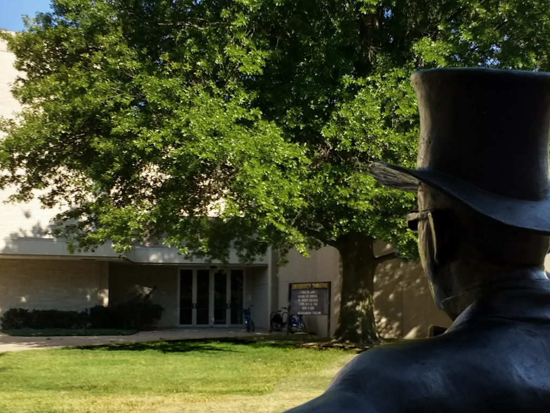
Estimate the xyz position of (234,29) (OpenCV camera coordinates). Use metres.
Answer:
(-0.81, -3.55, 16.39)

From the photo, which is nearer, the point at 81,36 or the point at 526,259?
the point at 526,259

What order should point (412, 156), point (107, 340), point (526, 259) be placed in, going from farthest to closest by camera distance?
point (107, 340)
point (412, 156)
point (526, 259)

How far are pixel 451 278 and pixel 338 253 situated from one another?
24.4 m

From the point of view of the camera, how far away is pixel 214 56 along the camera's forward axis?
1603 centimetres

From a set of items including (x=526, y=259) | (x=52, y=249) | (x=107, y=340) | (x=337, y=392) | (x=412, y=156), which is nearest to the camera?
(x=337, y=392)

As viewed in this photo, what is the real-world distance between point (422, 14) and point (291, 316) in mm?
13166

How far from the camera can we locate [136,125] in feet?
51.5

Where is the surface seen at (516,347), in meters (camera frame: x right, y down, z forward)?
(0.46, 0.27, 1.59)

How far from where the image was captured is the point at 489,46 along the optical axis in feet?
54.9

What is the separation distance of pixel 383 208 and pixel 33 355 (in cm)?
848

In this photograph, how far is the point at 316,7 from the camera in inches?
681

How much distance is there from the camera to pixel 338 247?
21392 millimetres

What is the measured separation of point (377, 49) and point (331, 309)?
1063 centimetres

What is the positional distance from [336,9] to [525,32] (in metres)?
3.81

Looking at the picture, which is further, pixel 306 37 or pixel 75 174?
pixel 75 174

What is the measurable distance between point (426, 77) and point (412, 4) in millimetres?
16712

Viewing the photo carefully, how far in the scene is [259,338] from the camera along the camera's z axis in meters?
26.3

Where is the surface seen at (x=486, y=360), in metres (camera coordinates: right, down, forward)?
(0.40, 0.29, 1.56)

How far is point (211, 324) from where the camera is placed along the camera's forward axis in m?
37.4

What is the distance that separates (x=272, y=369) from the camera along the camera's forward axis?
1543cm

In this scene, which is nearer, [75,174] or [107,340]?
[75,174]

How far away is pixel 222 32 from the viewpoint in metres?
16.4
